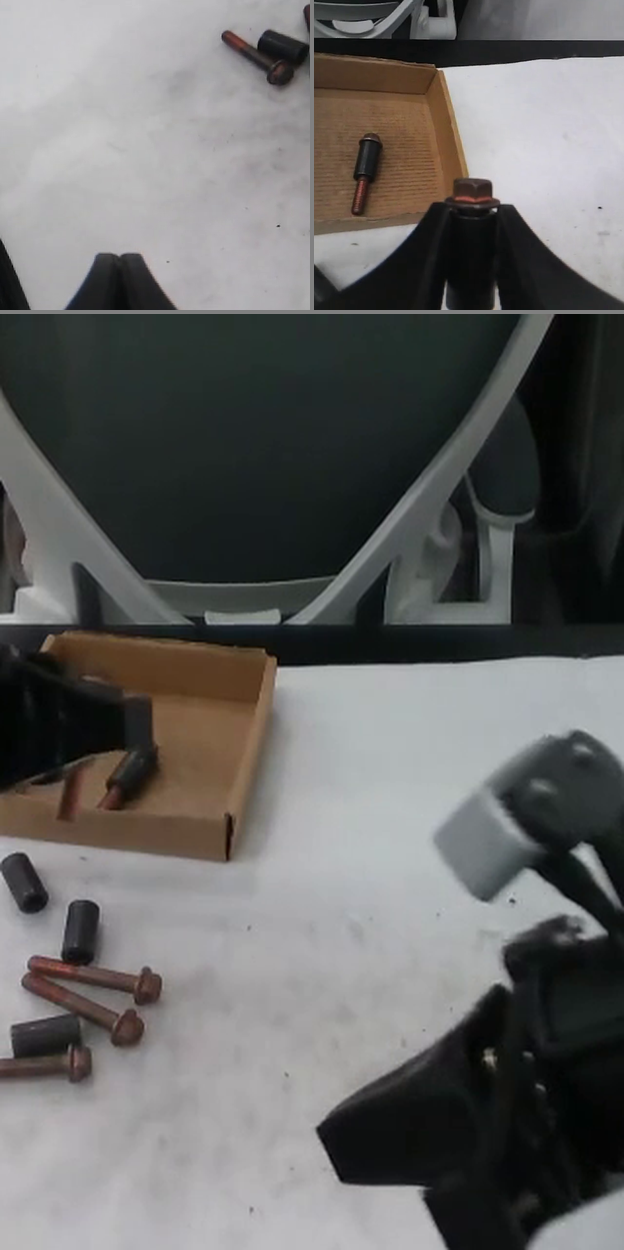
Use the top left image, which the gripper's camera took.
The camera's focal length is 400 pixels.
How far does the sleeve at x=283, y=45 extend at its longest? 3.8 cm
